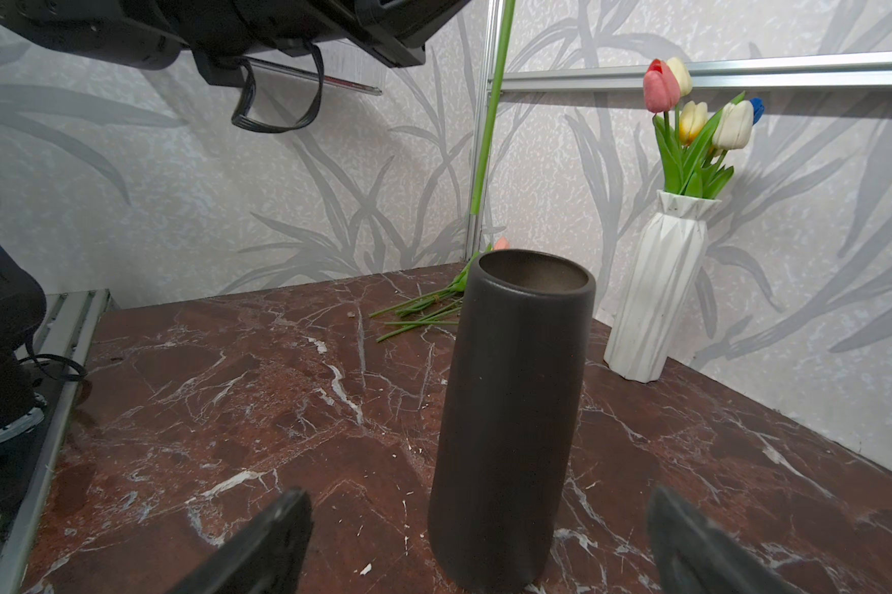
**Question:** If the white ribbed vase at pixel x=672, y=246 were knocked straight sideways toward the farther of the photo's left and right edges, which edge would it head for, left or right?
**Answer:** left

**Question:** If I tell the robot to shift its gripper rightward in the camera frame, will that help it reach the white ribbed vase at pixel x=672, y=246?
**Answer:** yes

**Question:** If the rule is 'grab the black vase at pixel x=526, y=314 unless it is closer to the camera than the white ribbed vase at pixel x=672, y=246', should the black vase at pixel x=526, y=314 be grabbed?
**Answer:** no

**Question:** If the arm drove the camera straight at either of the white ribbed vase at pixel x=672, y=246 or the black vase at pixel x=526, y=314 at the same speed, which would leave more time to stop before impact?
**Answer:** the white ribbed vase

